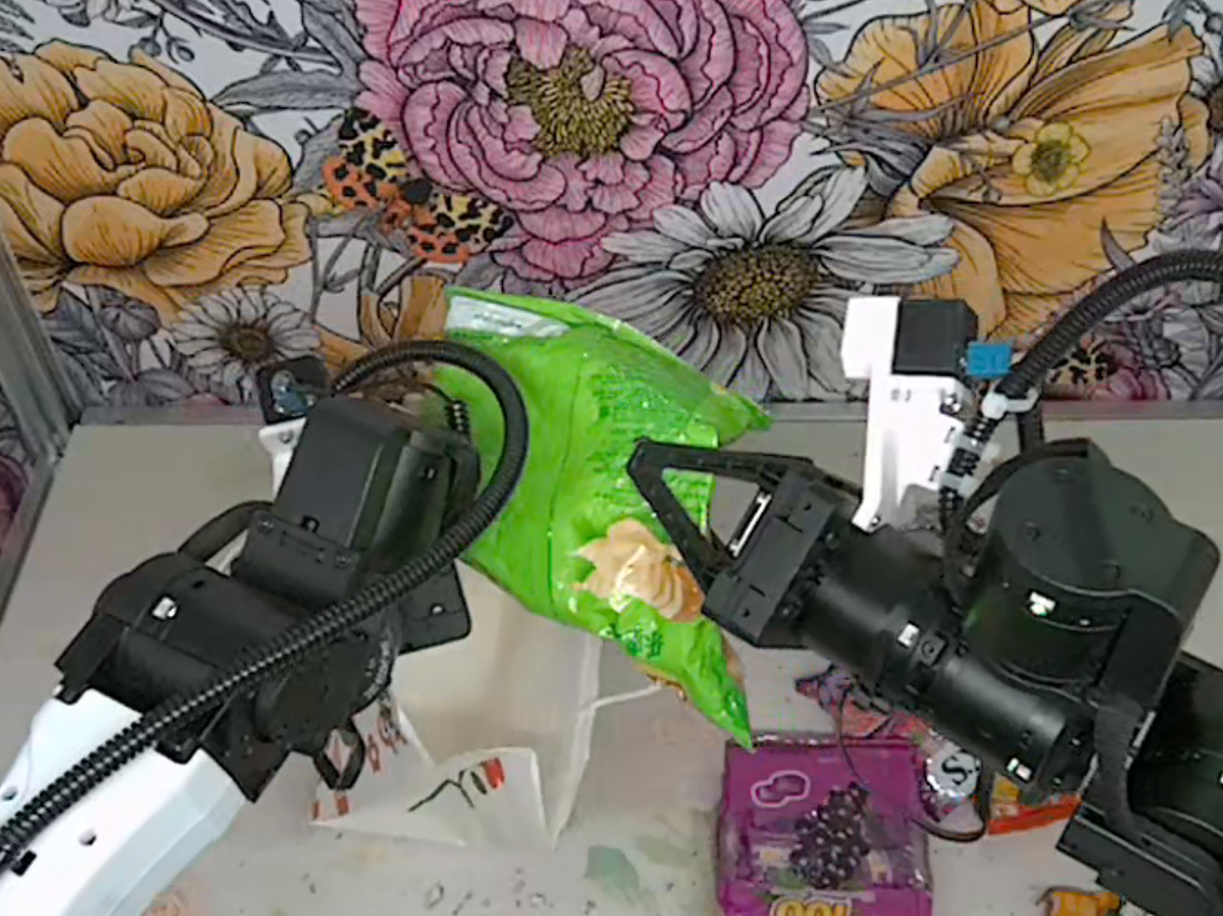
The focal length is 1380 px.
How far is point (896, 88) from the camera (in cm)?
102.9
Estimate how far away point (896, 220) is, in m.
1.123
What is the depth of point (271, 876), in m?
0.940
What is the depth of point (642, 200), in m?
1.099
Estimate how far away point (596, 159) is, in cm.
107.0
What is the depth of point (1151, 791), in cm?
46.0
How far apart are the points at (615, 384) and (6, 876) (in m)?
0.297
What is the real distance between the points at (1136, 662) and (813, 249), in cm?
75.8
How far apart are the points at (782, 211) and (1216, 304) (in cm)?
39.7
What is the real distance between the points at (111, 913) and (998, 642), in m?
0.305
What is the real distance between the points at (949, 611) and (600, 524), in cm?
15.4
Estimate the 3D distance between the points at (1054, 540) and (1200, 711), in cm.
10.4
